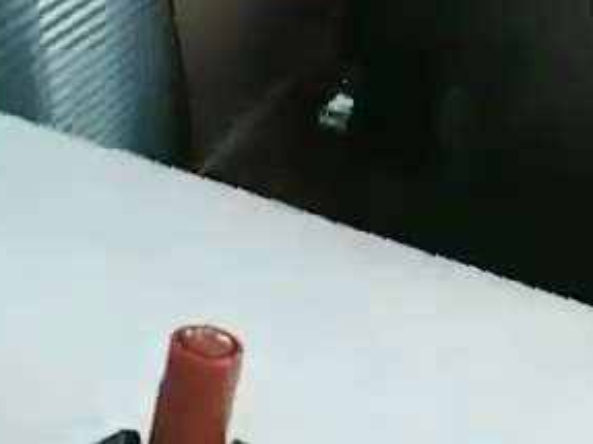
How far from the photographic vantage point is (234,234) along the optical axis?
53.6 cm

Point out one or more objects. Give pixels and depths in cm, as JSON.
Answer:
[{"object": "pen", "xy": [197, 387], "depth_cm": 12.7}]

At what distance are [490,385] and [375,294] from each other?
0.261 ft

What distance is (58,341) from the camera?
466 mm

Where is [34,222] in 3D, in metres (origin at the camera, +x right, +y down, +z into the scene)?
(-0.152, 0.000, 0.535)

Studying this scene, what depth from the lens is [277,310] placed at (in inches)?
19.32

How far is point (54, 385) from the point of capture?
1.457 ft

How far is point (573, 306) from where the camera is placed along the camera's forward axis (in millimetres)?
509

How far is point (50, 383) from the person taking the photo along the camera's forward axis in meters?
0.445

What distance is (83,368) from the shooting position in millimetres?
453

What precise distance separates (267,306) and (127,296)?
0.076 meters

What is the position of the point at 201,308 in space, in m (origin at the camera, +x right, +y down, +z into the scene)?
(-0.050, 0.046, 0.489)

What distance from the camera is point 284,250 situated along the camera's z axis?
0.527 metres
